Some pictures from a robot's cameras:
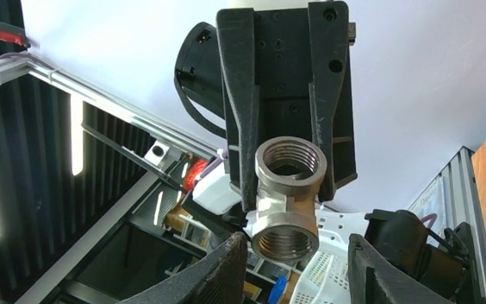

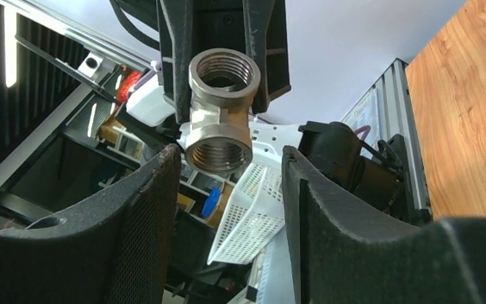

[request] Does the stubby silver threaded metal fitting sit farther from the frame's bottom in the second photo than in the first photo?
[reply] yes
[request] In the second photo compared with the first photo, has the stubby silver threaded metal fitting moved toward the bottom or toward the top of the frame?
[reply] toward the top
